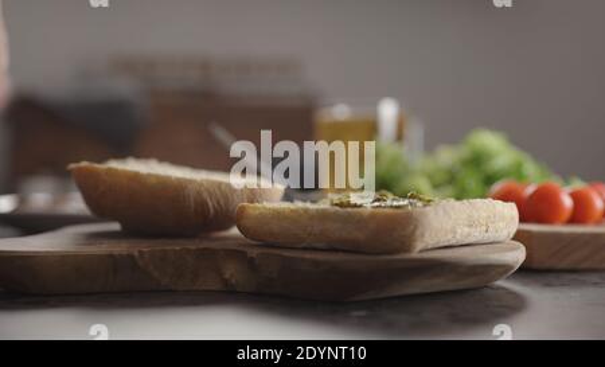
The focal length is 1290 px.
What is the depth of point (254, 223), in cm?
65.7
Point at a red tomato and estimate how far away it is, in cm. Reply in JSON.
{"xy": [549, 205], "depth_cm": 78.5}
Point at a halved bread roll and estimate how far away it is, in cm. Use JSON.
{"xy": [379, 226], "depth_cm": 61.3}
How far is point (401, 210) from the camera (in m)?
0.611
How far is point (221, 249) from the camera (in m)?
0.653
